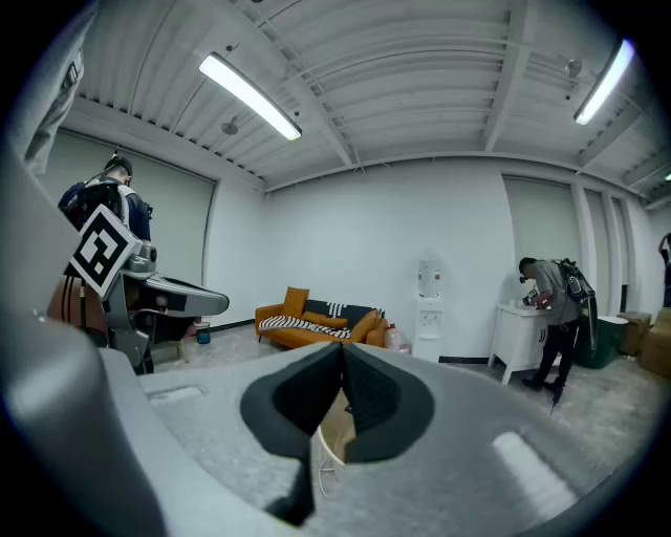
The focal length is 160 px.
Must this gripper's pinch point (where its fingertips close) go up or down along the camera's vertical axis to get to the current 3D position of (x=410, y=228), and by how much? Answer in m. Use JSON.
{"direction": "up", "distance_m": 0.503}

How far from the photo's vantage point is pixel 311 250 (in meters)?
2.51

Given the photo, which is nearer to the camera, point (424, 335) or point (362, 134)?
point (424, 335)

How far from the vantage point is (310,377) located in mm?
78

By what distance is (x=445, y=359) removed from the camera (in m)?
1.59

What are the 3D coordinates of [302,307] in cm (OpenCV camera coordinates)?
(-55.4, 68.0, 235.2)

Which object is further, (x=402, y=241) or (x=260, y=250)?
(x=260, y=250)

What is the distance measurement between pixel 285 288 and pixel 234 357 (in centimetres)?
136.2

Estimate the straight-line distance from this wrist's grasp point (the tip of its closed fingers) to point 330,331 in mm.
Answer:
1844

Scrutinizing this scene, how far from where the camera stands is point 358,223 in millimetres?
2205

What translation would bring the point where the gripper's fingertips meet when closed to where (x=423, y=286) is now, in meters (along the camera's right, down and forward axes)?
(0.943, 0.208, 1.532)

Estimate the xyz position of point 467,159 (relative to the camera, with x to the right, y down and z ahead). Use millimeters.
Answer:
(1741, -1405, 1576)

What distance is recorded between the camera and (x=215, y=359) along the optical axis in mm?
1483

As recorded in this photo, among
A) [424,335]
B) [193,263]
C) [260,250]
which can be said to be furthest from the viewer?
[260,250]

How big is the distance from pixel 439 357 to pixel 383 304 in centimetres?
100.7

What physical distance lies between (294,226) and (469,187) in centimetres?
272.2

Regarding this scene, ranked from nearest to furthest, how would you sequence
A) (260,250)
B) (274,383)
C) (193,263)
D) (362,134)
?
(274,383), (362,134), (193,263), (260,250)

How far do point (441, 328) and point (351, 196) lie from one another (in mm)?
2089

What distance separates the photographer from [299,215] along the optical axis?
2.68 meters

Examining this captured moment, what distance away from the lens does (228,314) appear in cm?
243.8

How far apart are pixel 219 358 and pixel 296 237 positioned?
2120 millimetres

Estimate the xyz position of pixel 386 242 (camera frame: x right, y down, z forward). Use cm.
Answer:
(62.3, -27.0, 202.2)

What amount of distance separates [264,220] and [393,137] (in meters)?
2.74

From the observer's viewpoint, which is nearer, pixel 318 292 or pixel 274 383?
pixel 274 383

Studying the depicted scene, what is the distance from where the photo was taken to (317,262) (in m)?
2.46

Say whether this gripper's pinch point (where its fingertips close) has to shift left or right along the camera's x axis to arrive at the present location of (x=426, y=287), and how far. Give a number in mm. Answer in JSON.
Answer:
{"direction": "right", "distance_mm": 967}

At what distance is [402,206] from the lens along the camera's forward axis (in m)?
1.96
